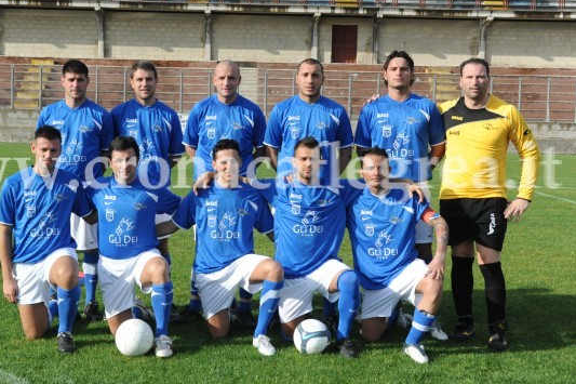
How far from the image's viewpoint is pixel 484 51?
3080cm

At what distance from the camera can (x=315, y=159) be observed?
4518 millimetres

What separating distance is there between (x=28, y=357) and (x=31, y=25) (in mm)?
28791

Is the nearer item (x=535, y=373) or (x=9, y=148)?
(x=535, y=373)

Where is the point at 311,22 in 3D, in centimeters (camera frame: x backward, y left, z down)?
(-3010, -109, -783)

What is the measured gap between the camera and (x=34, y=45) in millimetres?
29402

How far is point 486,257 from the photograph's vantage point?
4.63 meters

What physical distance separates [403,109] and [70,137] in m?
2.60

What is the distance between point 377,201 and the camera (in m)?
4.60

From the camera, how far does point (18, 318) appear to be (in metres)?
4.60

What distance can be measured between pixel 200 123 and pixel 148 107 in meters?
0.46

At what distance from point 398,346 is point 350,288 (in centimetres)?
55

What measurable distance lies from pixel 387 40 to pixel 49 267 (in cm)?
2798

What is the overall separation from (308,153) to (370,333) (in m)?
1.29

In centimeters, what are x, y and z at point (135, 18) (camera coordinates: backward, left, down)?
(-2953, 703, -799)

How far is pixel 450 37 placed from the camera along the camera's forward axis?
30709 mm

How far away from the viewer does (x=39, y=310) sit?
4315 millimetres

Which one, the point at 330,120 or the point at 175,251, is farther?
the point at 175,251

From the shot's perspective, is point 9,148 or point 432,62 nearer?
point 9,148

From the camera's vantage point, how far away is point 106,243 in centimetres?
451

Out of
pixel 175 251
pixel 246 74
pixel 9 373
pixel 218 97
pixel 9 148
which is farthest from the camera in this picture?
pixel 246 74

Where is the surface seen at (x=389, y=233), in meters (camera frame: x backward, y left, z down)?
(-4.57, -0.69, 0.28)

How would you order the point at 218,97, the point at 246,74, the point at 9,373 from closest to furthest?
1. the point at 9,373
2. the point at 218,97
3. the point at 246,74
